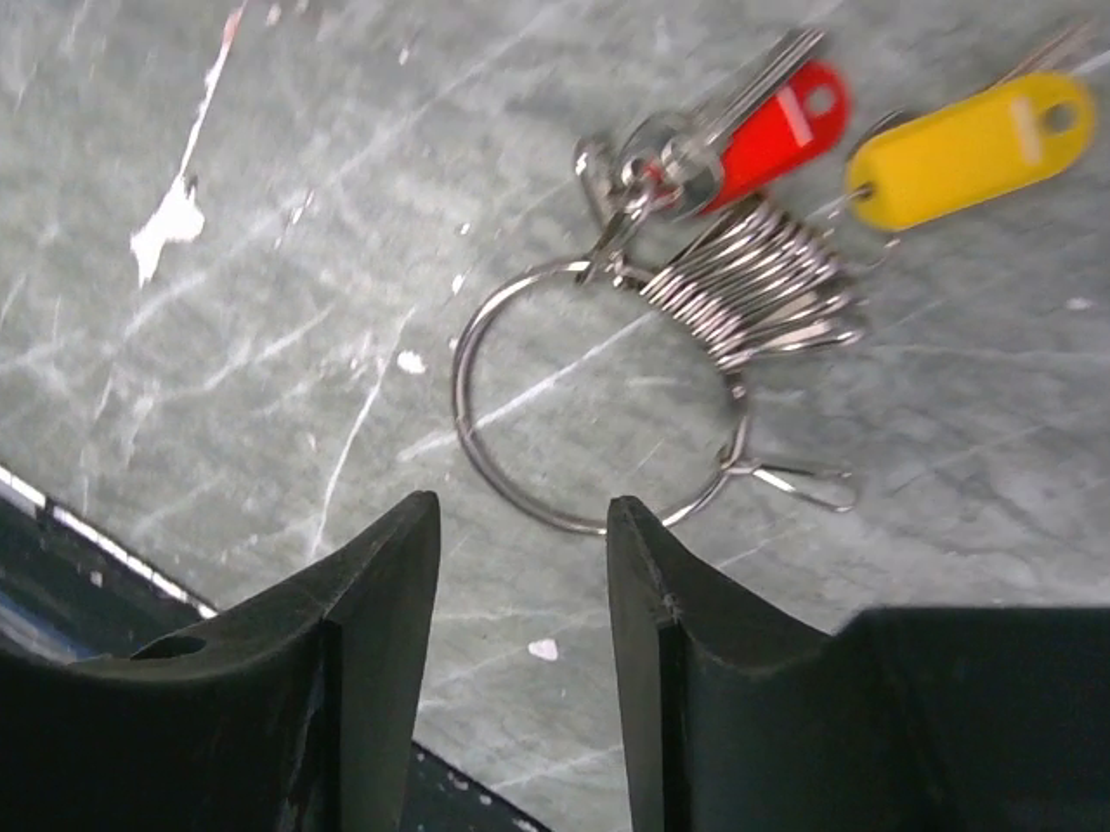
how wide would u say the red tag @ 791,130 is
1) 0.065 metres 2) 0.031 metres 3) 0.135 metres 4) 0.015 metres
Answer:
4)
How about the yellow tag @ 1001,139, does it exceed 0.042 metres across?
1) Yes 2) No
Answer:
2)
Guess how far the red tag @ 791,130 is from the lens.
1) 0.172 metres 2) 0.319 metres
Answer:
1)
